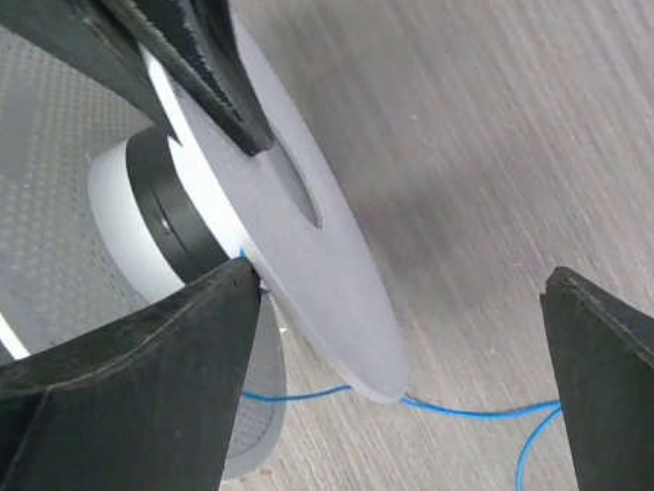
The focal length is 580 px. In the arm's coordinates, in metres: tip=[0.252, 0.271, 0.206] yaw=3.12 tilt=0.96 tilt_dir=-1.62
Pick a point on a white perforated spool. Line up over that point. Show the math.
White perforated spool: at (24, 122)
Going straight down, the gripper lands at: (390, 265)
Offset right in the image ≈ -0.120 m
Offset up in the image ≈ 0.046 m
Image right, in the arm's axes = (cos(yaw), sin(yaw)) = (cos(3.12), sin(3.12)) = (-1.000, 0.022)
Image up, in the arm's axes = (-sin(yaw), cos(yaw)) = (-0.022, -1.000)
Move = offset right * image right + offset up * image up = -0.120 * (-1.000, 0.022) + 0.046 * (-0.022, -1.000) = (0.119, -0.049) m
Goal = tip + move = (0.252, 0.271) + (0.119, -0.049) = (0.371, 0.222) m
Length of the move = sqrt(0.119^2 + (-0.049)^2) = 0.129 m
Lined up before moving (within 0.02 m)? 0.129 >= 0.02, so no
